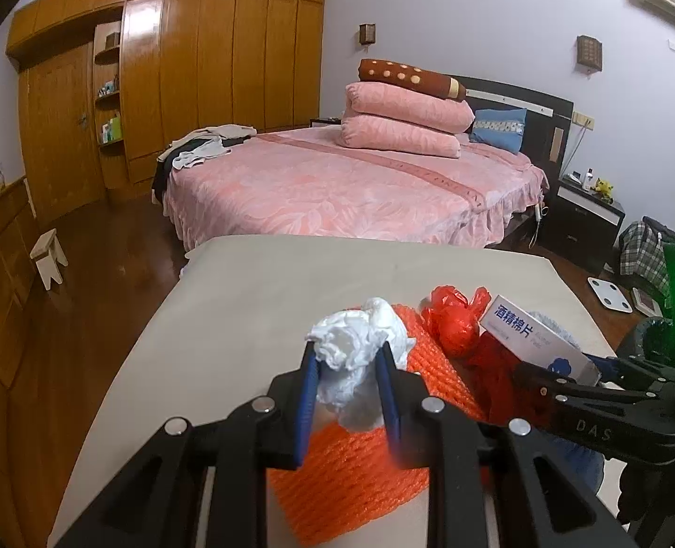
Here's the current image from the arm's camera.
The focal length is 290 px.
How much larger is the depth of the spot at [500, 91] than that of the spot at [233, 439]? 1.56 metres.
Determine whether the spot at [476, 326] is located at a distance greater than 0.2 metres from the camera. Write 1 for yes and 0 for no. 1
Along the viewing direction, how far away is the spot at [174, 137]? 2.32 metres.
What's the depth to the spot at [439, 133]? 1.25 metres.
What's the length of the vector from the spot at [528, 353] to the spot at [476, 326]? 0.08 metres.
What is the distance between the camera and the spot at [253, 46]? 2.30 metres.
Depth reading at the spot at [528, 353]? 0.16 metres.
